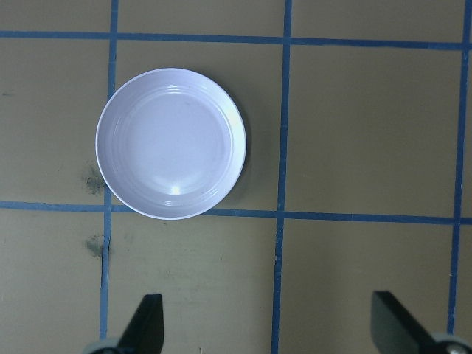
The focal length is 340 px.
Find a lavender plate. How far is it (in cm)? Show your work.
Pixel: (170, 144)
Edges: (171, 68), (171, 219)
Size in pixels = 219 - 68 = 151 px
Physical size ≈ 19.7 cm
Distance = focal length * physical size / size in pixels = 340 * 19.7 / 151 = 44.4 cm
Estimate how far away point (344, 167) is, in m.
0.465
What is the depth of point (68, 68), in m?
0.472
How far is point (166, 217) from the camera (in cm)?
44.5
